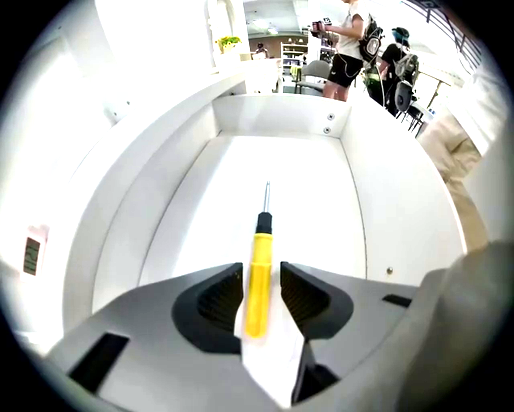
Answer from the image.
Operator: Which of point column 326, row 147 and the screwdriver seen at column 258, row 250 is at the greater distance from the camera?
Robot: point column 326, row 147
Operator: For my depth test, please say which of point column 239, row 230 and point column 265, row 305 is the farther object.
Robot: point column 239, row 230
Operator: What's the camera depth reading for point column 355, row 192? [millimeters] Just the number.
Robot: 153
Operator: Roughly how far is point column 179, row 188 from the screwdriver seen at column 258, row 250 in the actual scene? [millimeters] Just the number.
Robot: 149
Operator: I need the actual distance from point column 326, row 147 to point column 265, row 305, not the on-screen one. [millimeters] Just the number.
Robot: 260
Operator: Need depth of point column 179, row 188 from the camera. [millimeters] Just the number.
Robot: 165
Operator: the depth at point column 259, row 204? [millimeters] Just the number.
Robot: 143
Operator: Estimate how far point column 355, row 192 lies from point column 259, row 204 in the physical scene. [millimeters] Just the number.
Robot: 144
